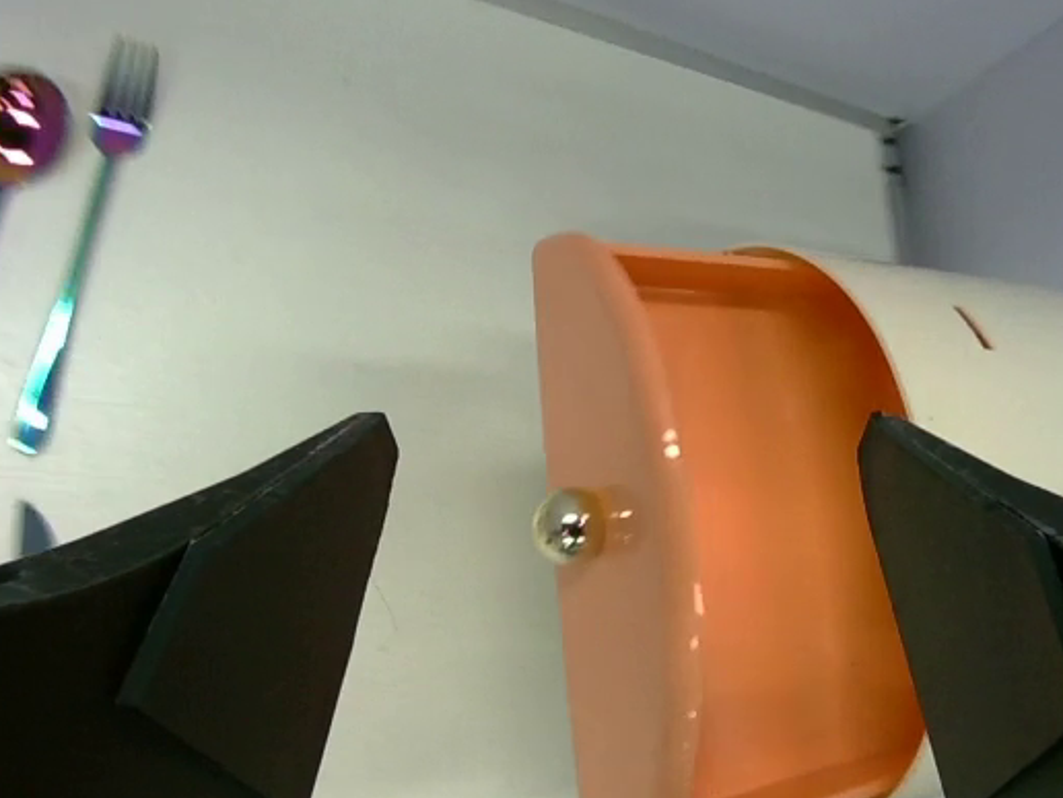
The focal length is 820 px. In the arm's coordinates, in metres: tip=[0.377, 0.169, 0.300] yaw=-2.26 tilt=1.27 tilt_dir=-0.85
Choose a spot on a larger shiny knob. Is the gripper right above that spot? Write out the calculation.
Larger shiny knob: at (571, 518)
Going straight down, the gripper lands at: (351, 562)
Offset right in the picture ≈ 0.026 m
Offset up in the picture ≈ -0.003 m
Picture right, in the arm's axes = (cos(yaw), sin(yaw)) = (cos(-2.26), sin(-2.26)) = (-0.636, -0.772)
Picture up, in the arm's axes = (-sin(yaw), cos(yaw)) = (0.772, -0.636)
Move = offset right · picture right + offset up · picture up = 0.026 · (-0.636, -0.772) + (-0.003) · (0.772, -0.636) = (-0.019, -0.018) m
Target = tip + move = (0.377, 0.169) + (-0.019, -0.018) = (0.358, 0.151) m
Distance to move = √((-0.019)² + (-0.018)²) = 0.026 m
Lined up (within 0.02 m)? 0.026 ≥ 0.02, so no
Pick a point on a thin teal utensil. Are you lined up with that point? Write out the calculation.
Thin teal utensil: at (122, 114)
Going straight down, the gripper lands at: (351, 562)
Offset right in the picture ≈ -0.141 m
Offset up in the picture ≈ 0.212 m
Picture right, in the arm's axes = (cos(yaw), sin(yaw)) = (cos(-2.26), sin(-2.26)) = (-0.636, -0.772)
Picture up, in the arm's axes = (-sin(yaw), cos(yaw)) = (0.772, -0.636)
Move = offset right · picture right + offset up · picture up = -0.141 · (-0.636, -0.772) + 0.212 · (0.772, -0.636) = (0.253, -0.026) m
Target = tip + move = (0.377, 0.169) + (0.253, -0.026) = (0.630, 0.143) m
Distance to move = √(0.253² + (-0.026)²) = 0.254 m
Lined up (within 0.02 m)? 0.254 ≥ 0.02, so no
